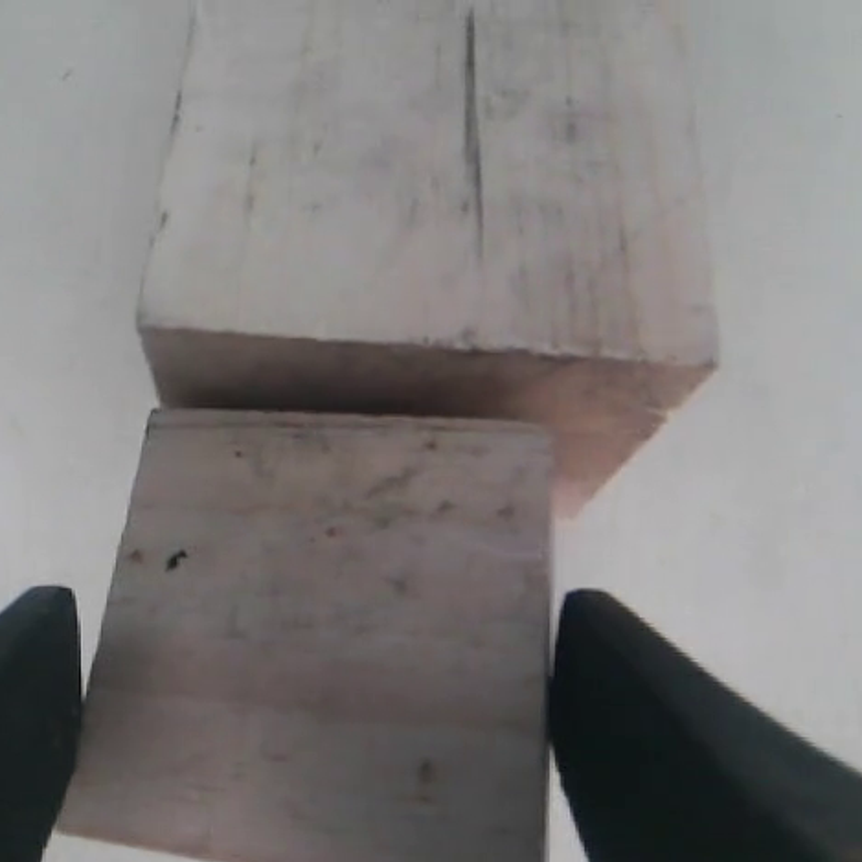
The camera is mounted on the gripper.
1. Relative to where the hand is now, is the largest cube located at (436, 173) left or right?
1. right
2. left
1.
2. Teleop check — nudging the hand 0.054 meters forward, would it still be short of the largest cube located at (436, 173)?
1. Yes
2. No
2.
